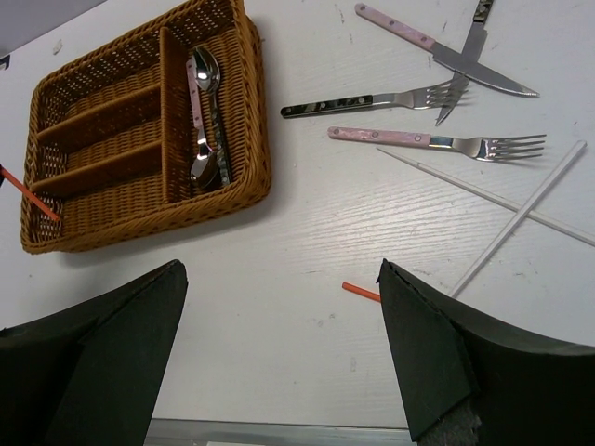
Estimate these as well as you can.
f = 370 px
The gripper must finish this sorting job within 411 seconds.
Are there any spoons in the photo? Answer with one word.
Yes

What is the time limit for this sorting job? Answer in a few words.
411 seconds

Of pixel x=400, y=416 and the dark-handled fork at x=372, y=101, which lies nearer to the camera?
pixel x=400, y=416

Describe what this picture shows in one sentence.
Black gripper fingers reach over a pale table with a brown wicker cutlery tray holding spoons, while forks, knives and two thin white sticks lie loose on the table.

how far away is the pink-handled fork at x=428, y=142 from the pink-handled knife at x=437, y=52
approximately 4.2 inches

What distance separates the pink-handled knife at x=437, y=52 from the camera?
approximately 15.3 inches

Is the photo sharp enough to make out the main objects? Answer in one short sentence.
Yes, the main objects are clear enough to make out.

